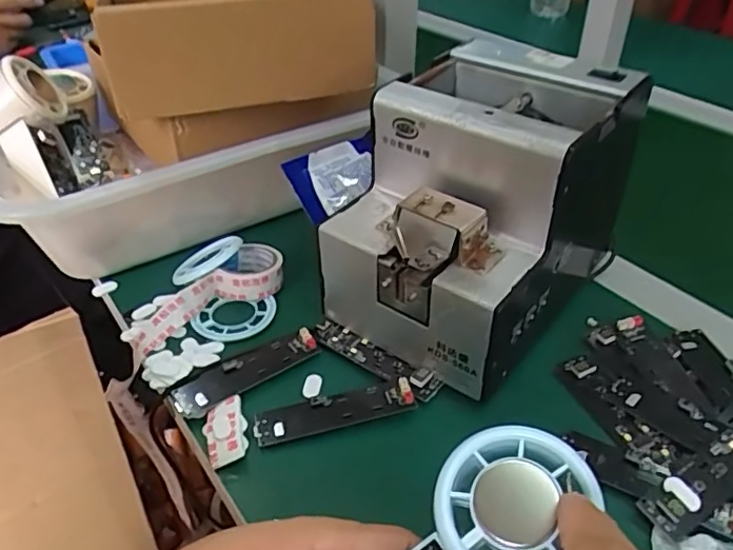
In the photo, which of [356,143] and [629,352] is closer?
[629,352]

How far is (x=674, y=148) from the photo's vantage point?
0.752 metres

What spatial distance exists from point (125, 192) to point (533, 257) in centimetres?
27.4

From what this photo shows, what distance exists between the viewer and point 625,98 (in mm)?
342

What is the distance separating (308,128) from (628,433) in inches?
12.03

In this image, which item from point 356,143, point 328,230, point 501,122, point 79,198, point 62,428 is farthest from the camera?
point 62,428

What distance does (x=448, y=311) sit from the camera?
33.5 centimetres

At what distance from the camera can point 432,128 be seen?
348 mm

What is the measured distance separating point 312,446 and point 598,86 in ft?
0.879

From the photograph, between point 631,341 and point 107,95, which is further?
point 107,95

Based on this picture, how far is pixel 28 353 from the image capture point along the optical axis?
0.845 m

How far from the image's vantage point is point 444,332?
34.5 centimetres

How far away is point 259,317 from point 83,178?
18.8cm

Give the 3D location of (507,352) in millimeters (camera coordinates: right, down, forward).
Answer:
(81, 44, 351)

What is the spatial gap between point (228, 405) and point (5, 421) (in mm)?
574

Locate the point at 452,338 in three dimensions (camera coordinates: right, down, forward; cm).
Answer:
(4.8, 3.6, 34.3)

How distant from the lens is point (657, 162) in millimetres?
794

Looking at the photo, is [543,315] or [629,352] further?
[543,315]

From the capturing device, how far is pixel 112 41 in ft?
1.256

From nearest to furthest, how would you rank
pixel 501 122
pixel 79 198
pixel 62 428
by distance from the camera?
pixel 501 122, pixel 79 198, pixel 62 428

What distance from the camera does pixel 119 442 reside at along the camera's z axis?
0.724 m

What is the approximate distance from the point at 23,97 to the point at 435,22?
739 millimetres

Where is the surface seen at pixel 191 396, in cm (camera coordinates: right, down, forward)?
(-10.4, 7.2, 36.2)
